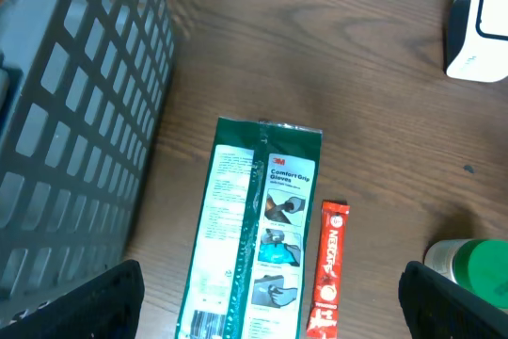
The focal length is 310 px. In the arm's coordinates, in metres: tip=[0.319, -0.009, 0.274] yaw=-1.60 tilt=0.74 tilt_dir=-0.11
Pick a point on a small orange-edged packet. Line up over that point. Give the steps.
Small orange-edged packet: at (322, 326)
Spot straight below the gripper: (249, 262)
Offset right in the image ≈ 0.084 m
Offset up in the image ≈ -0.069 m
Image right, in the arm's axes = (cos(yaw), sin(yaw)) = (cos(-1.60), sin(-1.60)) = (-0.029, -1.000)
Image up, in the arm's axes = (-sin(yaw), cos(yaw)) = (1.000, -0.029)
Move = offset right × image right + offset up × image up = 0.084 × (-0.029, -1.000) + (-0.069) × (1.000, -0.029) = (-0.071, -0.082) m
Target = tip + move = (0.319, -0.009) + (-0.071, -0.082) = (0.248, -0.091) m
Length of the move = √((-0.071)² + (-0.082)²) = 0.108 m
Lined up before the move (within 0.02 m)? 0.108 ≥ 0.02, so no
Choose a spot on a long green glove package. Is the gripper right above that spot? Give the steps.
Long green glove package: at (243, 295)
Spot straight below the gripper: (249, 262)
Offset right in the image ≈ -0.007 m
Offset up in the image ≈ -0.035 m
Image right, in the arm's axes = (cos(yaw), sin(yaw)) = (cos(-1.60), sin(-1.60)) = (-0.029, -1.000)
Image up, in the arm's axes = (-sin(yaw), cos(yaw)) = (1.000, -0.029)
Move = offset right × image right + offset up × image up = -0.007 × (-0.029, -1.000) + (-0.035) × (1.000, -0.029) = (-0.035, 0.008) m
Target = tip + move = (0.319, -0.009) + (-0.035, 0.008) = (0.284, -0.001) m
Length of the move = √((-0.035)² + 0.008²) = 0.036 m
Lined up (within 0.02 m)? 0.036 ≥ 0.02, so no
